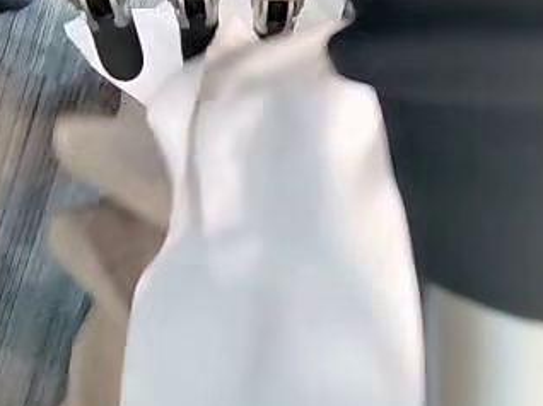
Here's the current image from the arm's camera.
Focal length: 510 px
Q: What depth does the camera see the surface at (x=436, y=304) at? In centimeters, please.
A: 7.5
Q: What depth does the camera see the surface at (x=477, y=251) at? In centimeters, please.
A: 6.6
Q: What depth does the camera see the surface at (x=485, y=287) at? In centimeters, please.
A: 6.8
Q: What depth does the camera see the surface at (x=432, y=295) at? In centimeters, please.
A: 7.5
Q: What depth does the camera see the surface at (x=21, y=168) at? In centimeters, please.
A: 59.7
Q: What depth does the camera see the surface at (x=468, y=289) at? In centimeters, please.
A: 6.9
